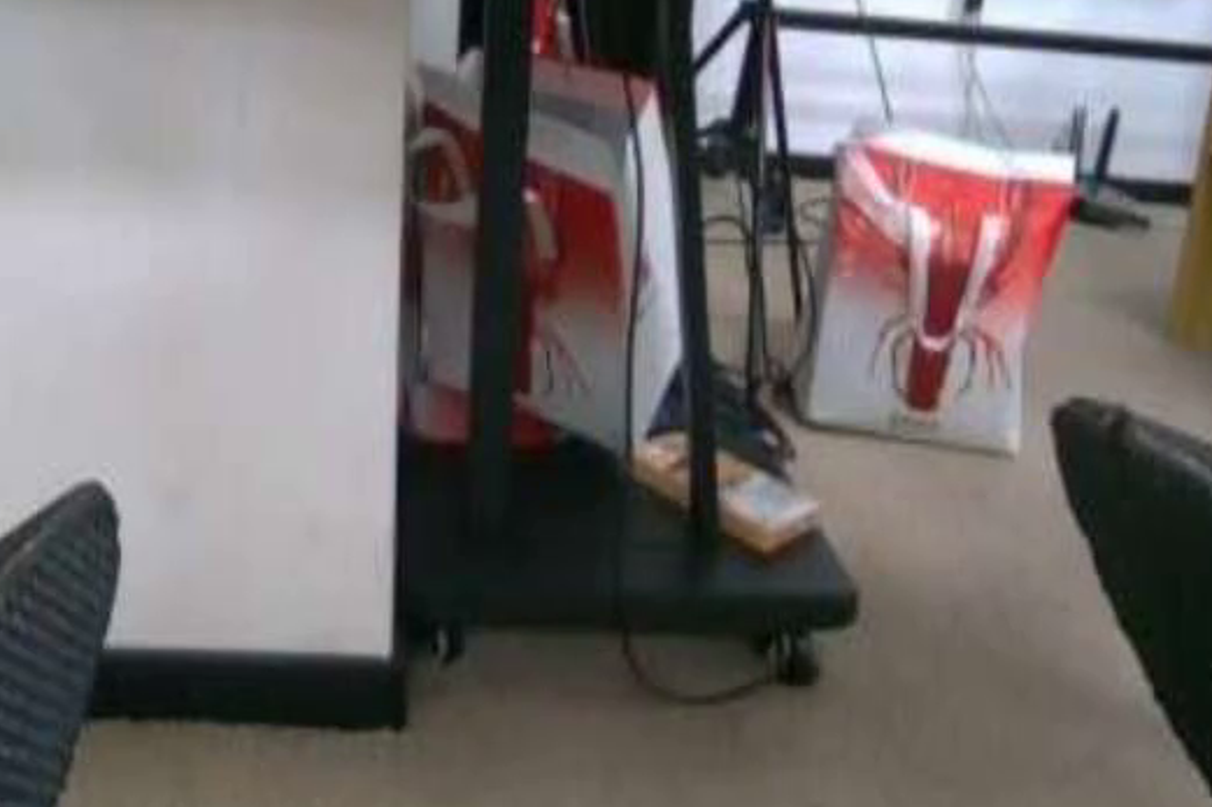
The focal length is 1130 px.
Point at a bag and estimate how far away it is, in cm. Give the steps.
Pixel: (938, 250)
Edge pixels: (814, 267), (1035, 304)
Apparent size = sqrt((1035 - 814)^2 + (304 - 267)^2) = 224 px
Real size: about 27.8 cm
Distance = focal length * real size / apparent size = 1130 * 27.8 / 224 = 140.2 cm
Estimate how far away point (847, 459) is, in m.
1.475
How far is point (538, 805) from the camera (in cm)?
87.3
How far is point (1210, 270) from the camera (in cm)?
200.3
